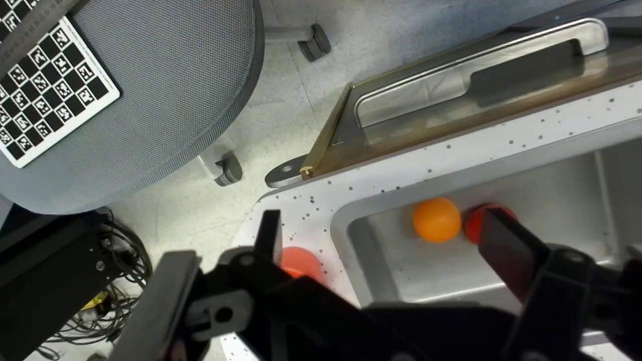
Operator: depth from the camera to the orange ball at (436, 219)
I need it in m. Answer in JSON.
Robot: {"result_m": 0.304}
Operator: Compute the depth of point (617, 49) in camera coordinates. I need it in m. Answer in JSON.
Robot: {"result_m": 0.308}
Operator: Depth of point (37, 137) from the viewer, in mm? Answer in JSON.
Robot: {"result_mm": 438}
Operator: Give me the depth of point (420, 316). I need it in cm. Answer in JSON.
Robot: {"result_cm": 9.2}
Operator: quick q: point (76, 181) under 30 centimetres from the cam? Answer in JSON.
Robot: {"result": false}
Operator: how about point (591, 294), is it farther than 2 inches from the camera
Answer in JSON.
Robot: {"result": true}
